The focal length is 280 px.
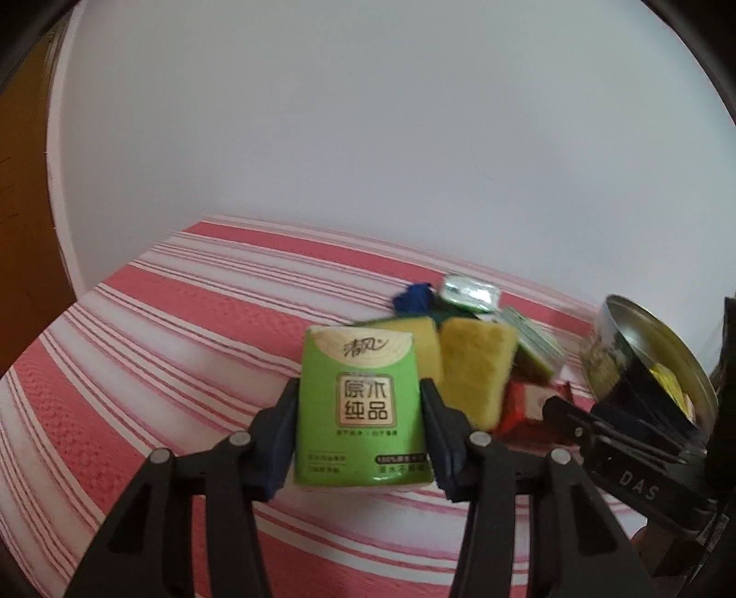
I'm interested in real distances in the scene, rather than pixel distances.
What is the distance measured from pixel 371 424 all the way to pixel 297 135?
43.3cm

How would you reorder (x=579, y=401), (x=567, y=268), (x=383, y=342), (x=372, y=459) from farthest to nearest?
(x=567, y=268), (x=579, y=401), (x=383, y=342), (x=372, y=459)

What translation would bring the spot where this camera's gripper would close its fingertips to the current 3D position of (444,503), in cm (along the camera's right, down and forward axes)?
(4.8, 8.2, 0.5)

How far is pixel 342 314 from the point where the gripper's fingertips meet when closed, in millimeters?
144

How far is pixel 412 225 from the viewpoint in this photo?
42.2cm

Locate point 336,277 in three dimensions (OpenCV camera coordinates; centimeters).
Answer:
(-3.1, -3.5, 32.2)

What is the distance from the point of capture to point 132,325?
8.08 inches

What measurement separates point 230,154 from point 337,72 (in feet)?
0.780

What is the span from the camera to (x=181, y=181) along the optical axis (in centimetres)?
45.9

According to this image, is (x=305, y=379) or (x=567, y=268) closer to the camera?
(x=305, y=379)

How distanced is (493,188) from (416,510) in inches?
15.73

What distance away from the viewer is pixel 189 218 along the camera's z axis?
50.7 centimetres

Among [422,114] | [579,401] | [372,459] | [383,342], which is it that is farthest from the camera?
[422,114]

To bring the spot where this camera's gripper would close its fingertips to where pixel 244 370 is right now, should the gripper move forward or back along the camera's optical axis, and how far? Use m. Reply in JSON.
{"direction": "forward", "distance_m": 0.064}

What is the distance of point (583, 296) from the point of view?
40.0 cm

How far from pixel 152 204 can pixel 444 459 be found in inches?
29.24

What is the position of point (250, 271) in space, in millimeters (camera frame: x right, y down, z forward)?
(-132, -43, 310)

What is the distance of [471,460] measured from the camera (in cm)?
7.3

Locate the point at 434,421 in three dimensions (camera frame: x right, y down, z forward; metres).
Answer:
(0.024, 0.039, 0.090)

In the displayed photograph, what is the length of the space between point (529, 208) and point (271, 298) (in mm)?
378

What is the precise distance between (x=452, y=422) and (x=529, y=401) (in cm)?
12.6

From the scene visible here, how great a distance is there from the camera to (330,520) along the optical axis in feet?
0.399

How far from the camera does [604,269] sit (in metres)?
0.360

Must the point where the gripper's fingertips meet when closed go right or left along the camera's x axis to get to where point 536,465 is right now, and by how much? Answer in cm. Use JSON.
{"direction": "right", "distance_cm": 5.4}

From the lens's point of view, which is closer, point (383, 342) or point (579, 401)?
point (383, 342)

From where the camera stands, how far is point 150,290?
254 millimetres
